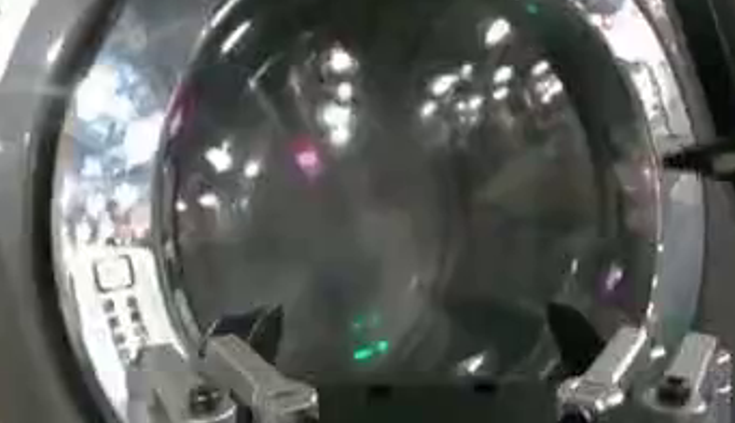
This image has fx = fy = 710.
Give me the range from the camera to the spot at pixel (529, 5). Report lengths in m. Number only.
0.599
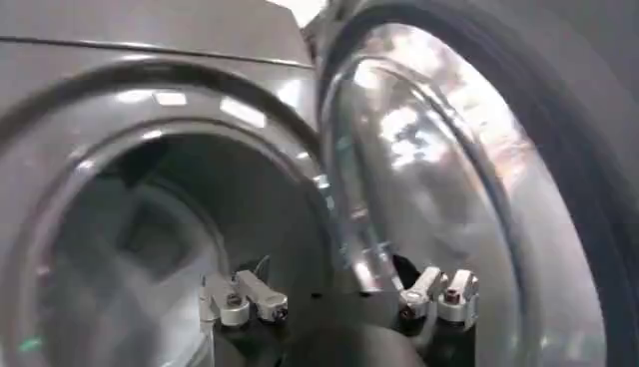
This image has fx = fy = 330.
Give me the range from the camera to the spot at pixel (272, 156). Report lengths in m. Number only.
0.539
